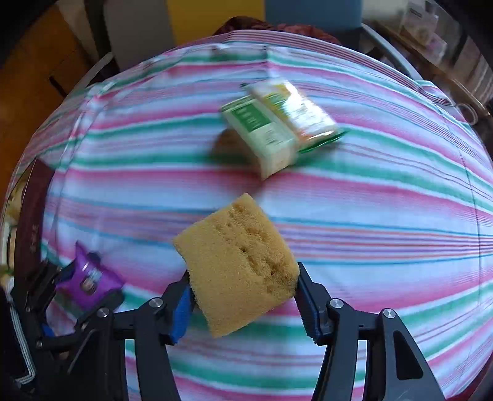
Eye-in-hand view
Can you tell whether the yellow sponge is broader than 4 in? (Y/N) N
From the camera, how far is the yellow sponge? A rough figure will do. 4 in
